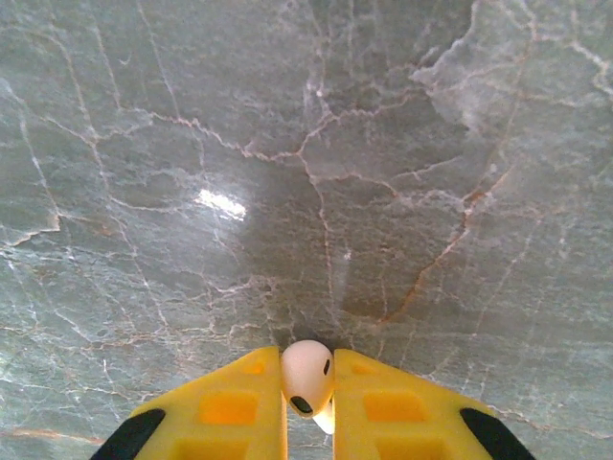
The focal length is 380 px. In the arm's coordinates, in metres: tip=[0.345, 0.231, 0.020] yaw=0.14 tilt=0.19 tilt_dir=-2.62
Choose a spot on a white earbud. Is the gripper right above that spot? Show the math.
White earbud: at (306, 372)
Spot straight below the gripper: (311, 367)
Offset right in the image ≈ 0.000 m
Offset up in the image ≈ 0.006 m
Image right, in the arm's axes = (cos(yaw), sin(yaw)) = (cos(0.14), sin(0.14)) = (0.990, 0.140)
Image up, in the arm's axes = (-sin(yaw), cos(yaw)) = (-0.140, 0.990)
Move = offset right * image right + offset up * image up = 0.000 * (0.990, 0.140) + 0.006 * (-0.140, 0.990) = (-0.001, 0.006) m
Target = tip + move = (0.345, 0.231) + (-0.001, 0.006) = (0.344, 0.237) m
Distance to move = sqrt((-0.001)^2 + 0.006^2) = 0.006 m
Lined up (within 0.02 m)? 0.006 < 0.02, so yes
